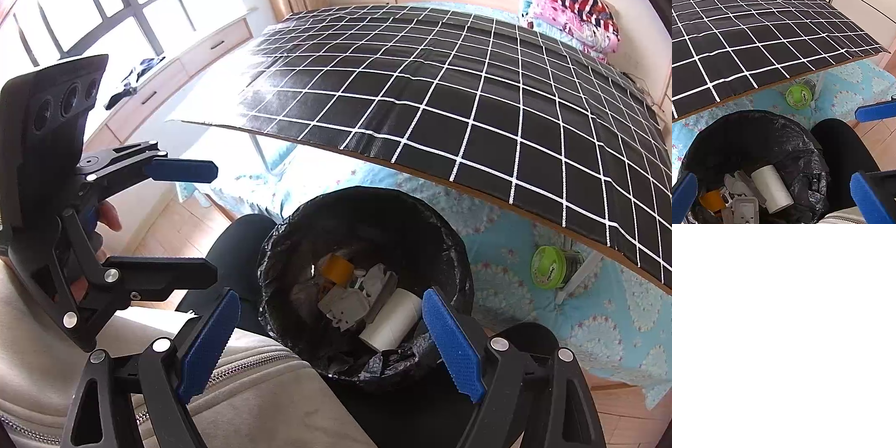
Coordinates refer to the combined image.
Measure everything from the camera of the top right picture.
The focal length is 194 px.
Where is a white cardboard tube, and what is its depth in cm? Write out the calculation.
Pixel: (772, 188)
Edges: (760, 194), (783, 182)
Size in the image = sqrt((783 - 760)^2 + (194 - 182)^2) = 26 px
Actual size ≈ 5.4 cm
Depth = focal length * actual size / size in the image = 194 * 5.4 / 26 = 40.3 cm
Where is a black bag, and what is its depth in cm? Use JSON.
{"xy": [754, 122], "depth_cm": 33.3}
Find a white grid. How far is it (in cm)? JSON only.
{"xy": [692, 37], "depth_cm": 24.6}
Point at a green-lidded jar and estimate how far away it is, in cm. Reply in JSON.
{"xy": [798, 95], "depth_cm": 54.4}
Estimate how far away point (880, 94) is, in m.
0.772
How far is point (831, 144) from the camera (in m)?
0.457
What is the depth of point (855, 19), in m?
1.615
